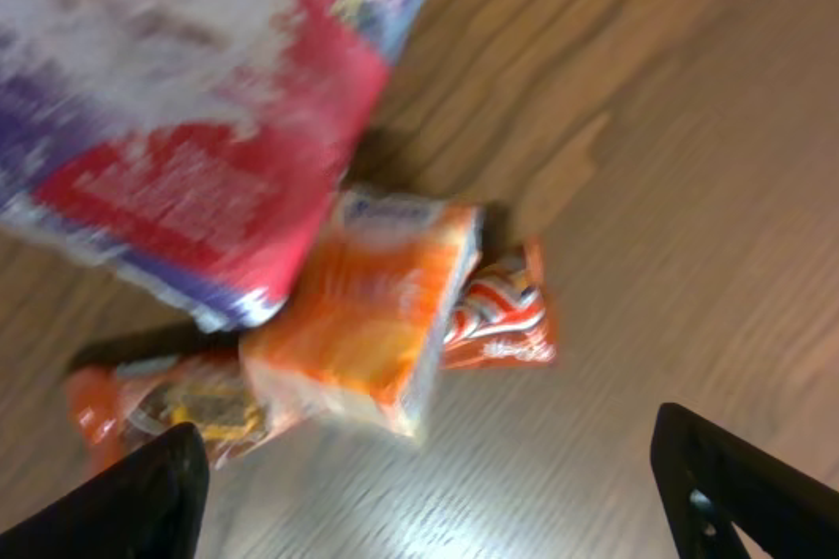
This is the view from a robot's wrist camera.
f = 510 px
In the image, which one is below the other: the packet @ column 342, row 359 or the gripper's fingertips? the gripper's fingertips
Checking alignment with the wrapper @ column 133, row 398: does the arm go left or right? left
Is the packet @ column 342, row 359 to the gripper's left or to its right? left
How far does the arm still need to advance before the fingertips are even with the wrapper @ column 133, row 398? 6.3 centimetres
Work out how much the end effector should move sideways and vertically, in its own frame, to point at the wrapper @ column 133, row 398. left by 9.3 centimetres, then down by 3.6 centimetres
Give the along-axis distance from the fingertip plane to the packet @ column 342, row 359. 5.5 centimetres
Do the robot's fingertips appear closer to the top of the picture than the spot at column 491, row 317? no
